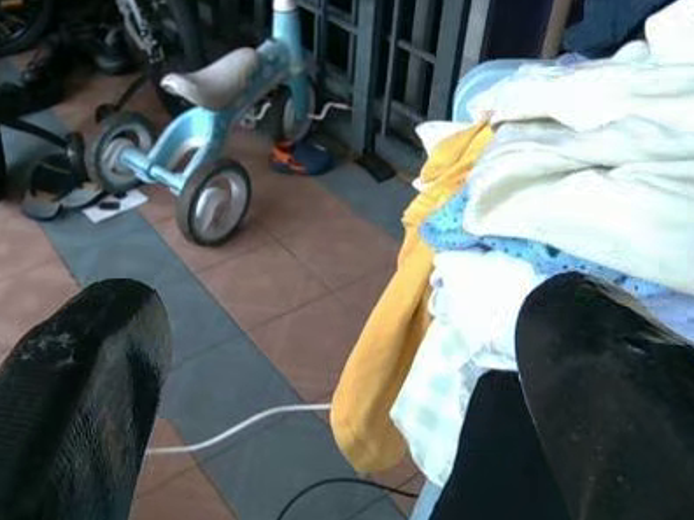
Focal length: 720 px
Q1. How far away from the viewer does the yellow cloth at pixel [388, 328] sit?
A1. Approximately 45.9 cm.

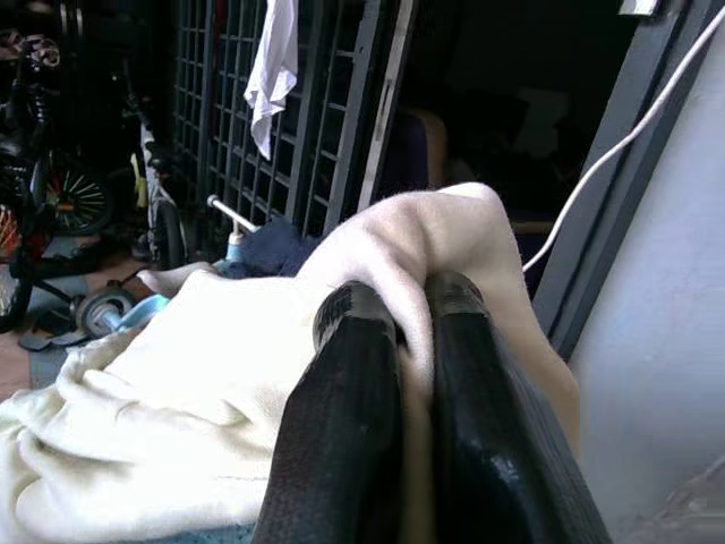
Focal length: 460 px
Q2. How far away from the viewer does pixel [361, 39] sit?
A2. Approximately 113.6 cm.

